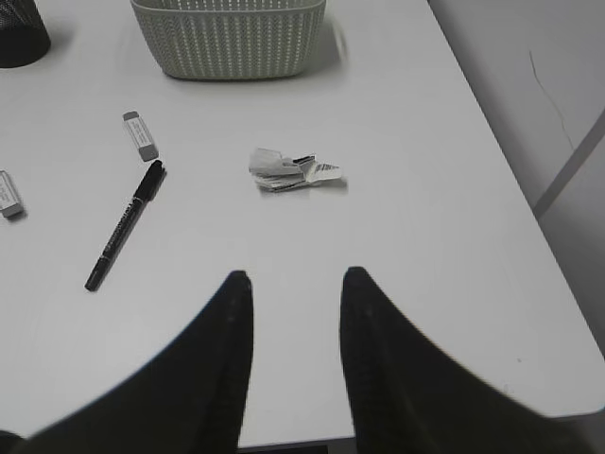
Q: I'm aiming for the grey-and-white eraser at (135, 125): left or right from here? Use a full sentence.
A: Relative to my fingers, the grey-and-white eraser at (135, 125) is on my left.
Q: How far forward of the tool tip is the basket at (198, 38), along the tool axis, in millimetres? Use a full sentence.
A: Only counting the approach direction, the basket at (198, 38) is forward of the fingertip plane by 390 mm.
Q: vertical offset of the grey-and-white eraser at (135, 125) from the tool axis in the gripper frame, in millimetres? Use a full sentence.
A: The up/down move of the end effector in its own frame that lines it up with the grey-and-white eraser at (135, 125) is 39 mm down.
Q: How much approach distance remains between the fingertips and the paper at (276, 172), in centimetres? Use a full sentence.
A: The remaining forward travel before the fingers are even with the paper at (276, 172) is 29.3 cm.
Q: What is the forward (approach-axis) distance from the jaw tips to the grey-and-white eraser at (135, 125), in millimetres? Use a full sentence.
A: Along the tool axis, the grey-and-white eraser at (135, 125) sits beyond the tool tip by 347 mm.
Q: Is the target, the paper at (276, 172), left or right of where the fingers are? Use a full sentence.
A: To reach the paper at (276, 172), the hand has to go left.
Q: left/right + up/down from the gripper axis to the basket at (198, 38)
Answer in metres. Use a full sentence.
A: To line the gripper up with the basket at (198, 38) in its own frame, it should move 0.092 m left and 0.037 m up.
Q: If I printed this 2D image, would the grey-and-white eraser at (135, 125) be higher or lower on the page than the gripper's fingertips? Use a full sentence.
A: The grey-and-white eraser at (135, 125) is higher in the 2D image.
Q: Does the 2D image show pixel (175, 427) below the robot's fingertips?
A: Yes.
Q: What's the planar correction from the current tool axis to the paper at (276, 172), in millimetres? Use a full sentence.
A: Aligning the claw with the paper at (276, 172) in the end effector's frame takes 16 mm left and 68 mm down.
